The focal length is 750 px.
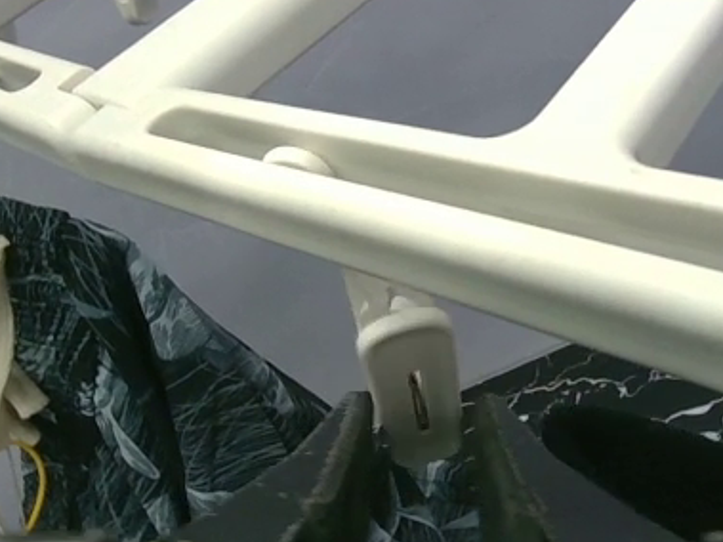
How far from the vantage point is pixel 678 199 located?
8.3 cm

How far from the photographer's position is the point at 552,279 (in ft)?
0.279

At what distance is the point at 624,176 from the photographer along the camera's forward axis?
0.088 metres

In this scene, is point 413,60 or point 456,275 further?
point 413,60

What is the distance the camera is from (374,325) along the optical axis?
11.5 centimetres

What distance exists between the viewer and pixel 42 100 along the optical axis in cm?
15.3

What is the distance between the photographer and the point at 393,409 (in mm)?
124

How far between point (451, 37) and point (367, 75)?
0.211 ft

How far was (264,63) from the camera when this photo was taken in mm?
160

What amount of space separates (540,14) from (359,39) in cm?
13.5

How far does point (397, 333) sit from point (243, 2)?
8.6cm

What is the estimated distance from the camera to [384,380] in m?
0.120

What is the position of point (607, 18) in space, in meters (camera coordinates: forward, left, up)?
(0.547, -0.182, 0.187)

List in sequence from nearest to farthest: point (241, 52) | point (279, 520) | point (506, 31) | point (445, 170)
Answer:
1. point (279, 520)
2. point (445, 170)
3. point (241, 52)
4. point (506, 31)

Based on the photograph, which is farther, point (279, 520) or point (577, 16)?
point (577, 16)

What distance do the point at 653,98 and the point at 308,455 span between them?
0.227ft

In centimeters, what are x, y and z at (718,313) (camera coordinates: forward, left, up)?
(7.3, -3.6, -0.4)
